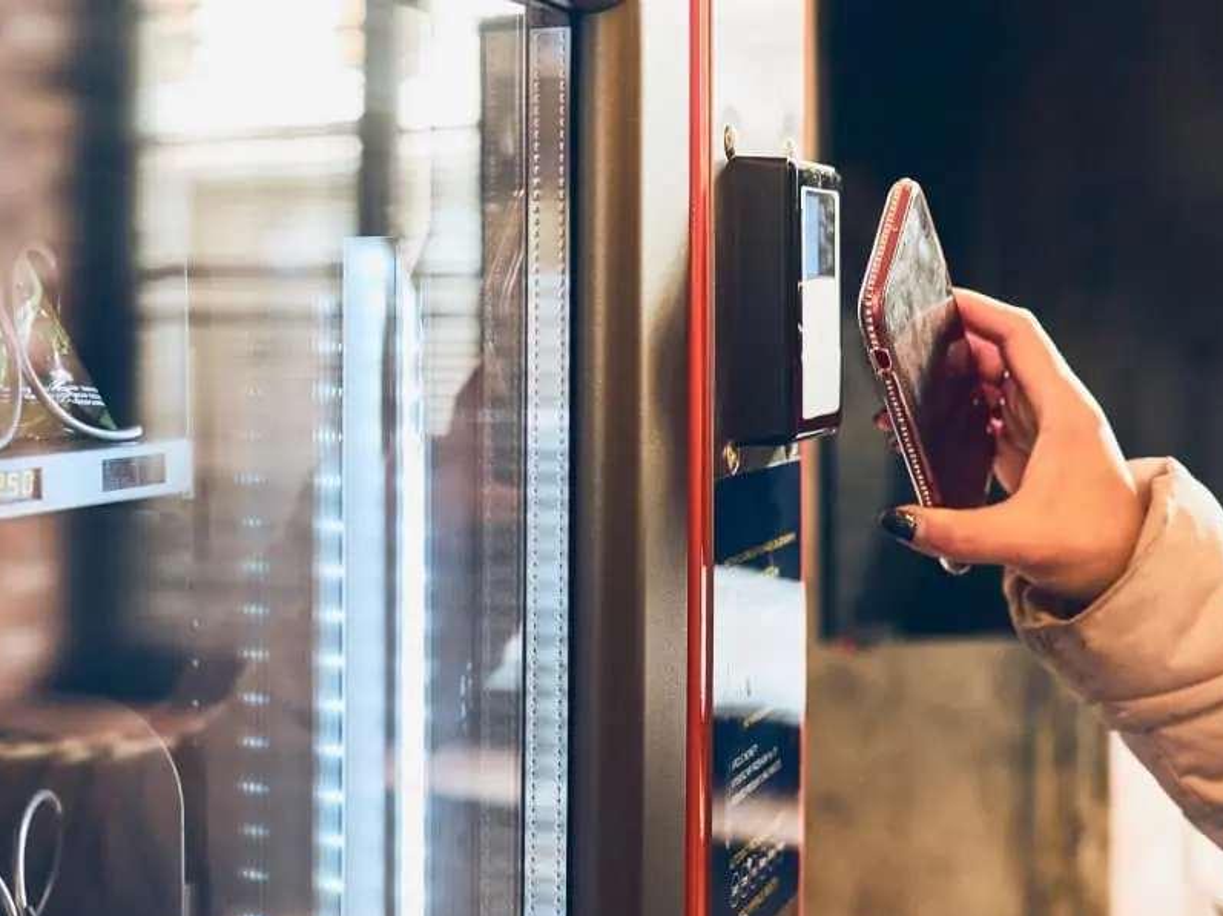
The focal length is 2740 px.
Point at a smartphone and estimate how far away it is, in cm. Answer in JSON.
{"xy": [924, 361], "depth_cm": 101.4}
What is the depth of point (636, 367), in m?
0.913
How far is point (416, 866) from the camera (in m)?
0.925
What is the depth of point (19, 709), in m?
0.816
